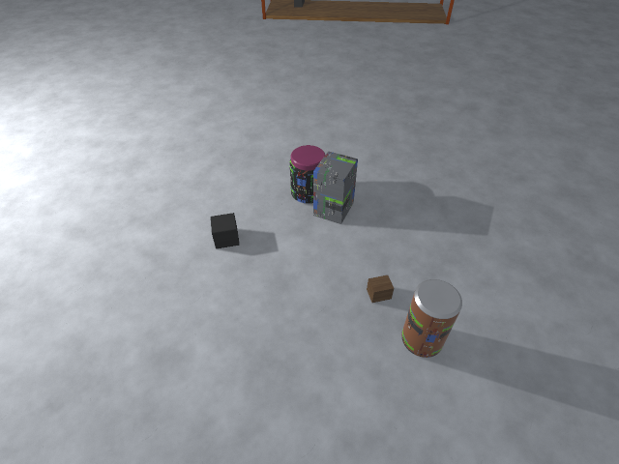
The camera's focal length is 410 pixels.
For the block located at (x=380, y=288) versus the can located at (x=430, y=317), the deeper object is the block.
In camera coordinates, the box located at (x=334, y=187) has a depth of 77 cm.
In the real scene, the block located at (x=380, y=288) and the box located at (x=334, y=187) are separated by 21 cm, point to point.
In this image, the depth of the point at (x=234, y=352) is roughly 64 cm.
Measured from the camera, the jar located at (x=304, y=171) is 81 cm away.
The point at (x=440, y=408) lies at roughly 58 cm from the camera.
